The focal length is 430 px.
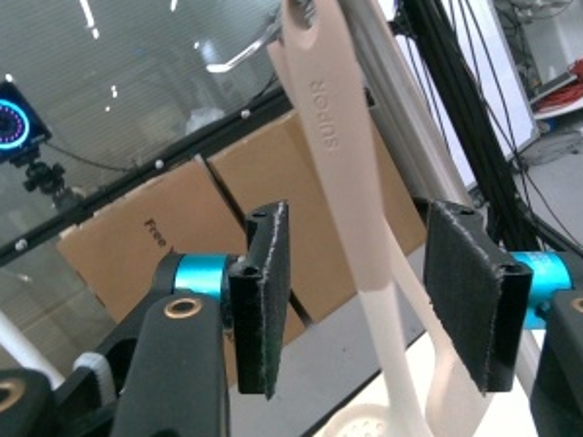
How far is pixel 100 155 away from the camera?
7.987ft

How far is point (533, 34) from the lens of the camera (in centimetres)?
256.3

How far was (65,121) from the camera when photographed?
2362 millimetres

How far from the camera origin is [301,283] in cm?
196.1

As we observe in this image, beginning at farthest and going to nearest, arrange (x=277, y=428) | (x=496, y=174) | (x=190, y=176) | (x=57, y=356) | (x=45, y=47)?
(x=57, y=356) > (x=45, y=47) > (x=190, y=176) > (x=277, y=428) > (x=496, y=174)

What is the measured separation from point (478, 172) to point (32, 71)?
2.26 m

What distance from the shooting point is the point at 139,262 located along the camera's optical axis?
5.683ft

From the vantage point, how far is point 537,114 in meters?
2.46

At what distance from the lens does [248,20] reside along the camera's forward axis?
8.511 ft

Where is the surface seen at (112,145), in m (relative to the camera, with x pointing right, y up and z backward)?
(-1.006, 0.412, -2.445)

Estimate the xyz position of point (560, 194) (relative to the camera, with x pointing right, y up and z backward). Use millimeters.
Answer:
(1243, 113, -1876)

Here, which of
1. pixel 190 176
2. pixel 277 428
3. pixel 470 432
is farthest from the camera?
pixel 190 176

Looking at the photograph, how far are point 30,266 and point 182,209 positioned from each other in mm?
1154

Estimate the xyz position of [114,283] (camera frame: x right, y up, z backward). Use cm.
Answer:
(-69.6, -25.8, -170.9)

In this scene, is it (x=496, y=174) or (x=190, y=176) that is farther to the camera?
(x=190, y=176)

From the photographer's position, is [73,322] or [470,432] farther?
[73,322]

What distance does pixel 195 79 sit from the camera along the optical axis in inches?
99.94

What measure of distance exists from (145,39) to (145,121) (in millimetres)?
454

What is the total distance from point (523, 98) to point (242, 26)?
1.68m

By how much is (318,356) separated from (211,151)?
1019 millimetres

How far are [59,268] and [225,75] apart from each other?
4.754 feet

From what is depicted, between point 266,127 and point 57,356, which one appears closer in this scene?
point 266,127

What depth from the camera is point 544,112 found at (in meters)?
2.42
